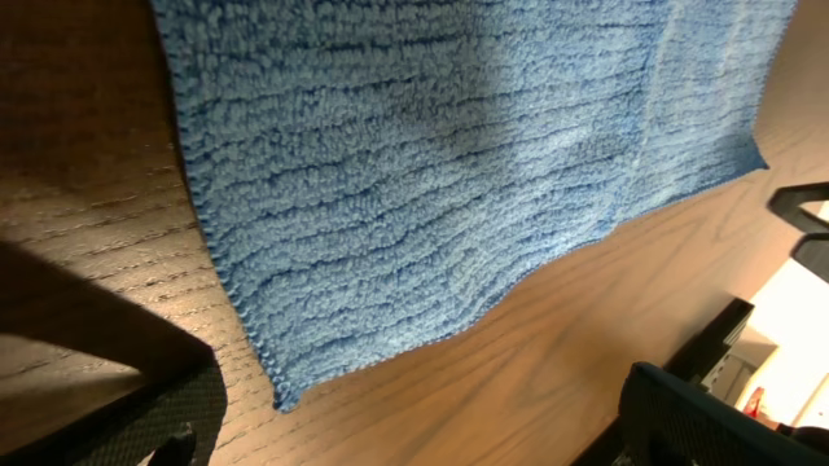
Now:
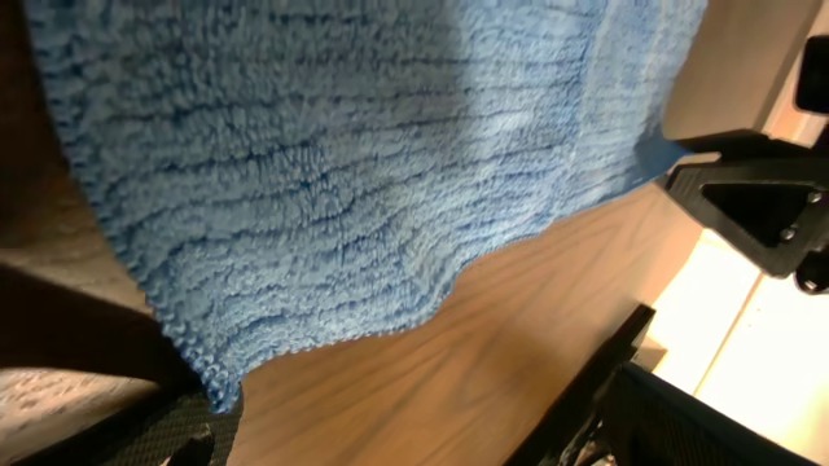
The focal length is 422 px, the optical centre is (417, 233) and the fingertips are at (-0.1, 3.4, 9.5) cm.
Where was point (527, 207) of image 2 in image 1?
[589, 217]
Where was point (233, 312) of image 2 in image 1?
[308, 332]
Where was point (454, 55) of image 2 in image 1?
[506, 89]
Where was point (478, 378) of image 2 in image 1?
[546, 374]
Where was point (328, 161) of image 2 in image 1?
[384, 205]
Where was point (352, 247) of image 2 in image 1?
[405, 271]
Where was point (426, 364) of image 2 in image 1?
[493, 361]
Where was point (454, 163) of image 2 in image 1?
[511, 183]
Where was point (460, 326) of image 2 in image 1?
[526, 327]
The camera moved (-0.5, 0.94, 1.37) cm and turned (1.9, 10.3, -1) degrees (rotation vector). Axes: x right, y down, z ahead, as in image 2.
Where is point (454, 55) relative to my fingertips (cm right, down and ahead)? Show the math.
In image 1: (506, 89)
Lens distortion: small
Without the rotation = (506, 89) rotated by (-1.9, -10.3, 1) degrees = (431, 108)
Parallax in y = 108 - 55 = 53 px
Pixels from centre = 108 - 233 = -125 px
Depth = (focal length * move down - pixels from centre * move ahead) / parallax = (422 * 0.94 - (-125) * 1.37) / 53 = (396.68 - (-171.25)) / 53 = 567.93 / 53 = 10.7 cm
Right of the camera = (x - centre x) * depth / focal length = (454 - 417) * 10.7 / 422 = 0.9 cm
Down from the camera = (y - centre y) * depth / focal length = (55 - 233) * 10.7 / 422 = -4.5 cm
Offset = (right, down, depth) - fingertips = (0.9, -4.5, 10.7) - (-0.1, 3.4, 9.5) = (1.0, -7.9, 1.2) cm
Between the fingers? no
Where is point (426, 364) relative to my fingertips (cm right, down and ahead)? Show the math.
In image 1: (493, 361)
Lens distortion: small
Without the rotation = (493, 361) rotated by (-1.9, -10.3, 1) degrees = (414, 375)
Parallax in x = 414 - 426 = -12 px
Pixels from centre = 414 - 417 = -3 px
Depth = (focal length * move right - pixels from centre * move ahead) / parallax = (422 * (-0.5) - (-3) * 1.37) / (-12) = (-211 - (-4.11)) / (-12) = -206.89 / (-12) = 17.2 cm
Right of the camera = (x - centre x) * depth / focal length = (426 - 417) * 17.2 / 422 = 0.4 cm
Down from the camera = (y - centre y) * depth / focal length = (364 - 233) * 17.2 / 422 = 5.3 cm
Offset = (right, down, depth) - fingertips = (0.4, 5.3, 17.2) - (-0.1, 3.4, 9.5) = (0.5, 1.9, 7.7) cm
Between the fingers? no
